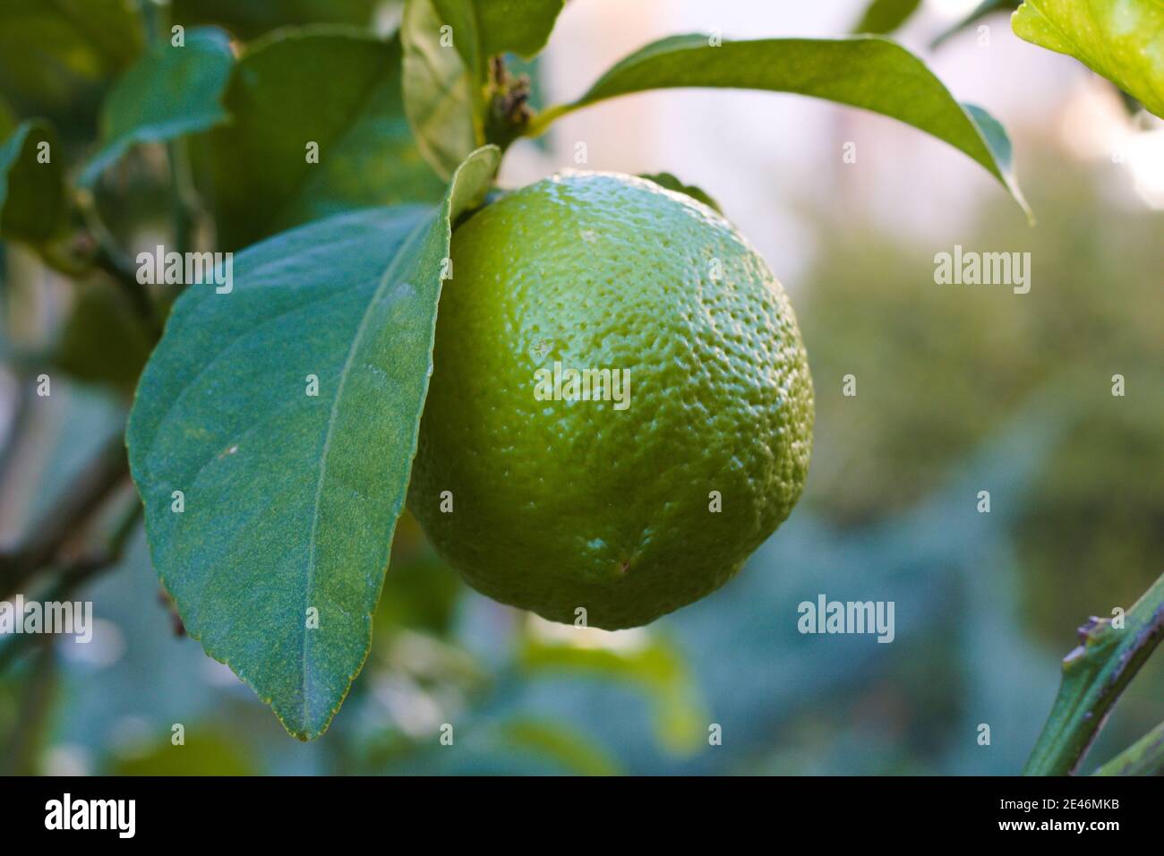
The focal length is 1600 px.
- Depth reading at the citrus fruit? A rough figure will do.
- 0.23 m
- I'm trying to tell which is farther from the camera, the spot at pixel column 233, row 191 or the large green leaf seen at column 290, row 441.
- the spot at pixel column 233, row 191
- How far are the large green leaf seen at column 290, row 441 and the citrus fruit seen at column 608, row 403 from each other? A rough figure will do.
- 0.05 m
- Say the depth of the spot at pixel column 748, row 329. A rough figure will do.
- 0.25 m
